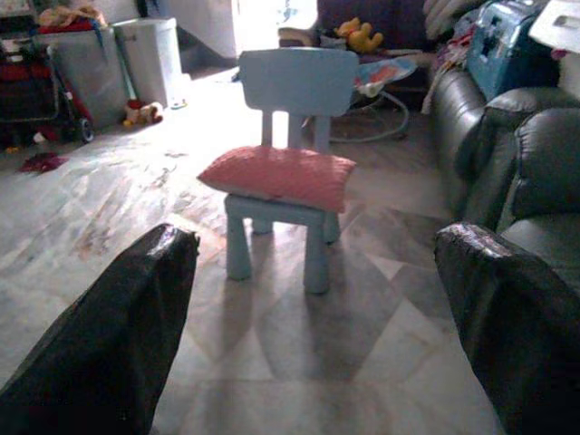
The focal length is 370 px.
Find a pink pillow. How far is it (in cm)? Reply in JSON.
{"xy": [304, 177], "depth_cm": 92.4}
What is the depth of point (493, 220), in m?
0.909
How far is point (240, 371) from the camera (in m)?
0.853
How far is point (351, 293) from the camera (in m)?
1.033
